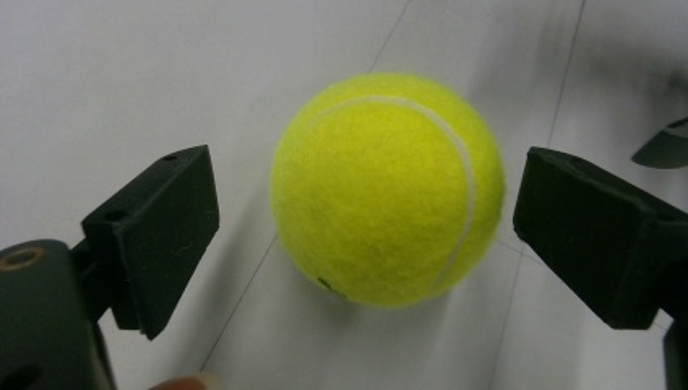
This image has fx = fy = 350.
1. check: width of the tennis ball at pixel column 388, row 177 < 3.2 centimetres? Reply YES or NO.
NO
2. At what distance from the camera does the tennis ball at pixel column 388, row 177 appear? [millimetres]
74 millimetres
